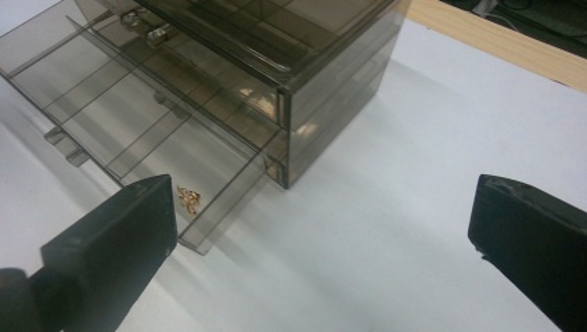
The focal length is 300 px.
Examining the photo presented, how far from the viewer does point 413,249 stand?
8.09 inches

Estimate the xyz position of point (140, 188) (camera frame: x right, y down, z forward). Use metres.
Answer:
(-0.039, 0.006, 0.076)

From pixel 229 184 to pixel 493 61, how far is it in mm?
301

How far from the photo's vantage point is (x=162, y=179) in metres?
0.081

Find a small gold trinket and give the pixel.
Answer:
(188,198)

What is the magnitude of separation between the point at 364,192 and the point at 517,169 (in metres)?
0.128

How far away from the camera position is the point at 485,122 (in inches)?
10.39

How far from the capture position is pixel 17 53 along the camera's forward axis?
0.232m

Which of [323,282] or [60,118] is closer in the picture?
[323,282]

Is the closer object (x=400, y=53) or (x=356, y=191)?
(x=356, y=191)

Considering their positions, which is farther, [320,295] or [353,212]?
[353,212]

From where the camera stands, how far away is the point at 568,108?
0.897 feet

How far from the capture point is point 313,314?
18.4 cm

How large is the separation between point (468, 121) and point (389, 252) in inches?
5.74

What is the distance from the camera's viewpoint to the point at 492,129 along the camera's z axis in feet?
0.853

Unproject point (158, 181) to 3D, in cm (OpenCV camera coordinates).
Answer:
(-3.5, 0.4, 7.9)

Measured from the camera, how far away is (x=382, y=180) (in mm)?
232
